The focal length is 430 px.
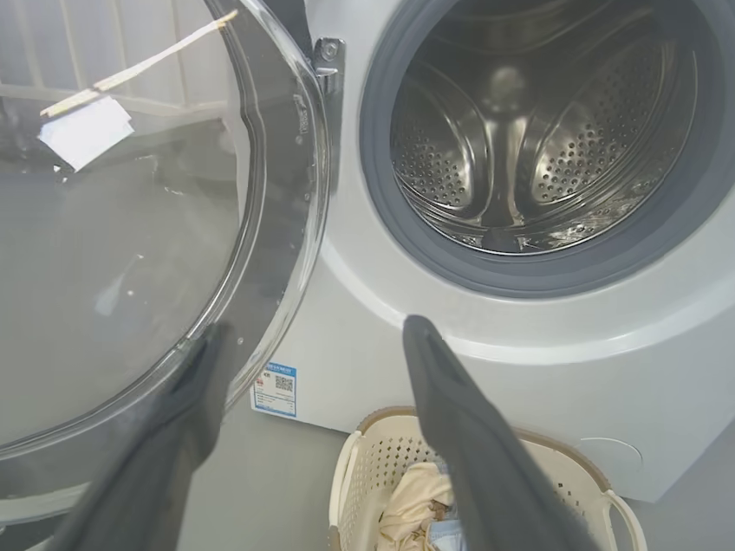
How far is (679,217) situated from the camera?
1.274ft

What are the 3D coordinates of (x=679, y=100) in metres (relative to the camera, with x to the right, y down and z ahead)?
(0.245, -0.138, 0.346)

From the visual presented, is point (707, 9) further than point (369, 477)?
No

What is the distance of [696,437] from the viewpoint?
20.00 inches

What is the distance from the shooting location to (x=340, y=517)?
418 mm

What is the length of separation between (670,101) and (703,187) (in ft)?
0.26

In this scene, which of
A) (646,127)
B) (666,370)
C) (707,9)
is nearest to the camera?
(707,9)

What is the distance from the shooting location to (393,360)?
0.52 m

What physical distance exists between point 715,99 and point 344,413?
19.90 inches

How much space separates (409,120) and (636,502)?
583mm

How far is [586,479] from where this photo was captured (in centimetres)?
48.9

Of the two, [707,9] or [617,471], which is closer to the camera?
[707,9]

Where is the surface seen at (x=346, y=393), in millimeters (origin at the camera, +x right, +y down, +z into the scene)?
(-28, 153, 566)

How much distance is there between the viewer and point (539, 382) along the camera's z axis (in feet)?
1.63

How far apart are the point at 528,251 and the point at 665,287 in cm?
12.5

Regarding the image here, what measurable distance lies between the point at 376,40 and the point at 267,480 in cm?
52.5

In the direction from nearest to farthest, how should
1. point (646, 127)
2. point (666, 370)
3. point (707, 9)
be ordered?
1. point (707, 9)
2. point (646, 127)
3. point (666, 370)

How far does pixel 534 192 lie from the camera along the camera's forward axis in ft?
1.42

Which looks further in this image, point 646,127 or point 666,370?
point 666,370

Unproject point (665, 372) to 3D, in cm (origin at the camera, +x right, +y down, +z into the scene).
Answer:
(30.1, 9.8, 46.3)

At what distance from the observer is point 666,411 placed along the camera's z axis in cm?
49.4

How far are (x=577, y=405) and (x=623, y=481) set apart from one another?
0.15 meters

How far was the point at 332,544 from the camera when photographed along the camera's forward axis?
38.9 centimetres
